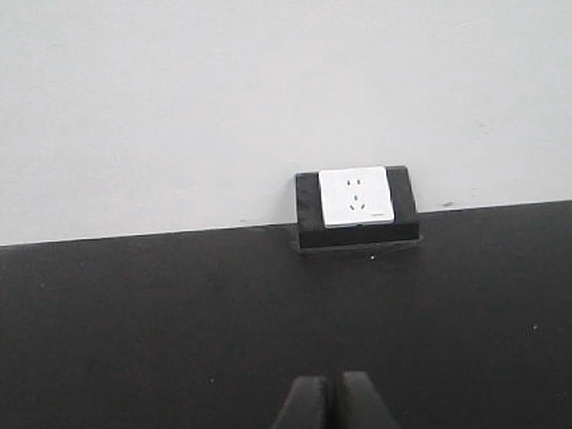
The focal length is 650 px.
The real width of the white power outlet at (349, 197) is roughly 0.09m.
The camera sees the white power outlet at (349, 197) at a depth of 0.81m.
